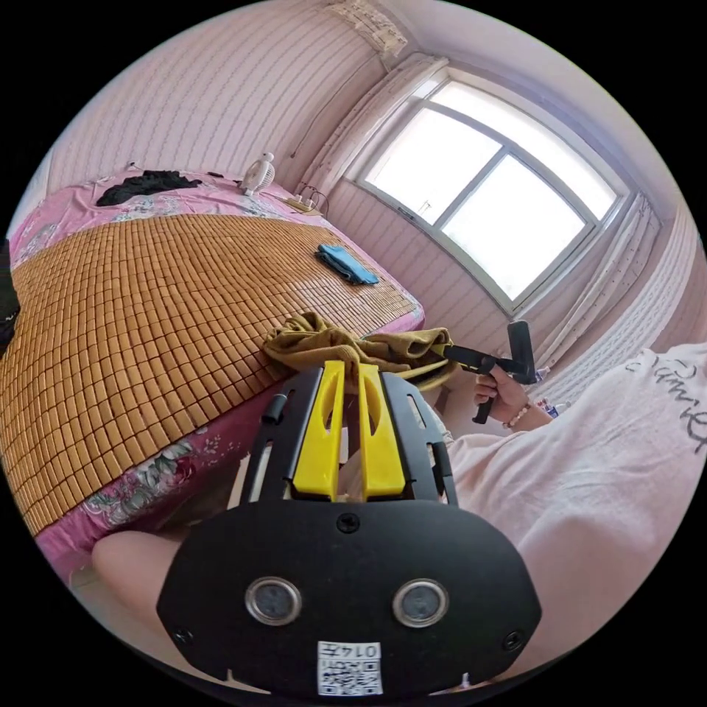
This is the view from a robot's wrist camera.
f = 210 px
(1) depth from camera for the spot at pixel [355, 229]
[m]
Solution: 1.83
(2) So how far away from us is the spot at pixel [269, 247] in this picture, in m?
Solution: 0.70
(3) Depth of the spot at pixel [485, 340] from the viewer, in m?
Solution: 1.60
